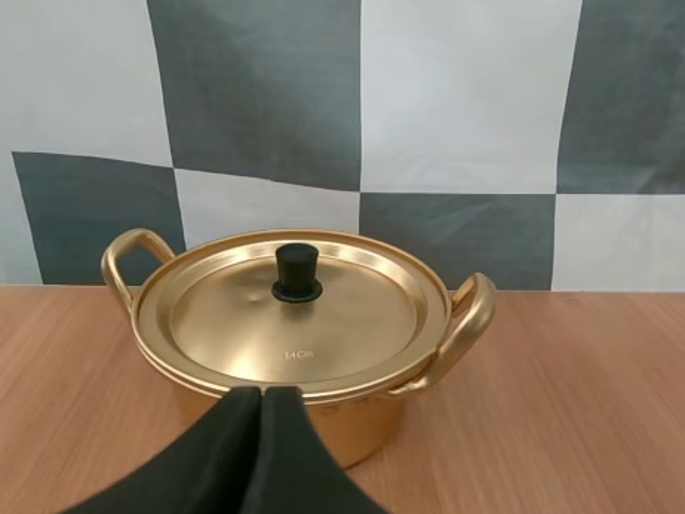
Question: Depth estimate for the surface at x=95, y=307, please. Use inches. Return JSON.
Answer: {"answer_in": 17.4}

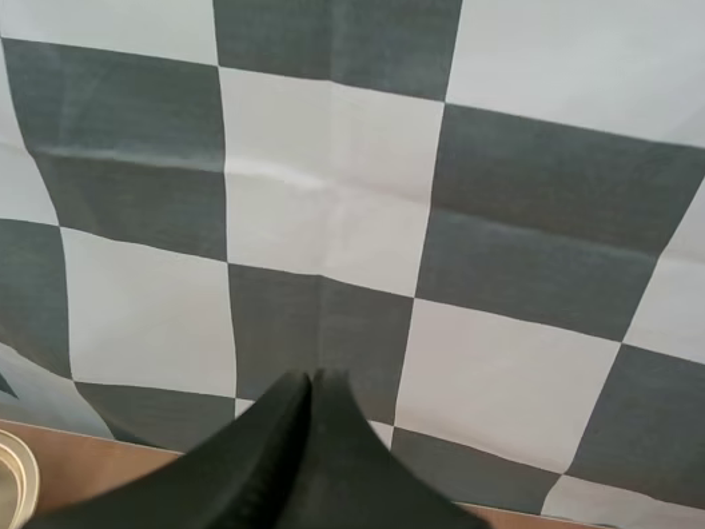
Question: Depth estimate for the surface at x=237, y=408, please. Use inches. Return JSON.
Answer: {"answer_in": 20.6}

